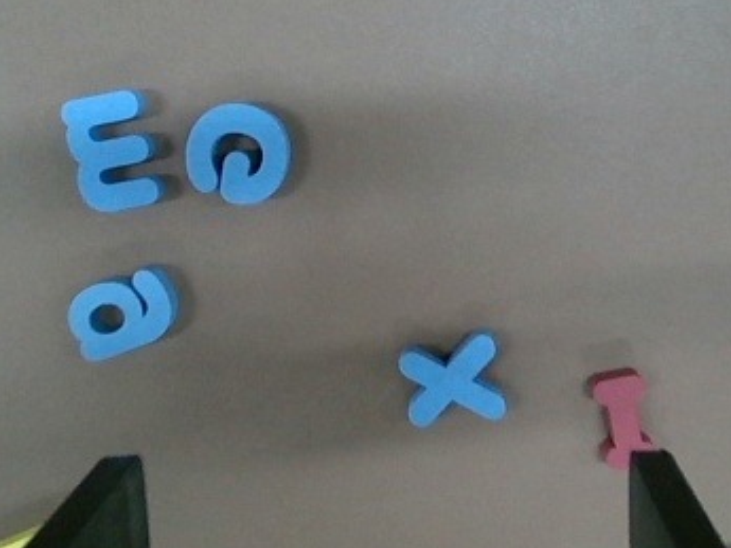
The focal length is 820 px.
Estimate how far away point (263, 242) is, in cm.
26.5
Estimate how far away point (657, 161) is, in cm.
26.3
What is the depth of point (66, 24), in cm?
25.5
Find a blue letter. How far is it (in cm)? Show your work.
Location: (219, 123)
Edges: (187, 154), (289, 154)
Size in pixels = 289 - 187 = 102 px
Real size ≈ 3.2 cm
Depth = focal length * real size / size in pixels = 820 * 3.2 / 102 = 25.7 cm
